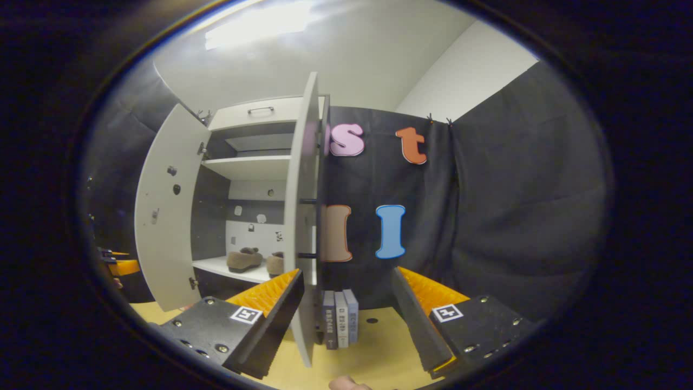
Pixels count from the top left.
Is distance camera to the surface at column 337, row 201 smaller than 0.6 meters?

No.

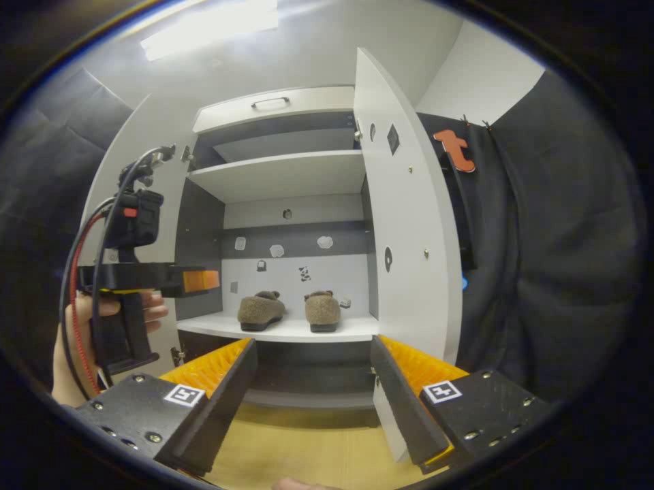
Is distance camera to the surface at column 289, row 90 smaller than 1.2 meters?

Yes.

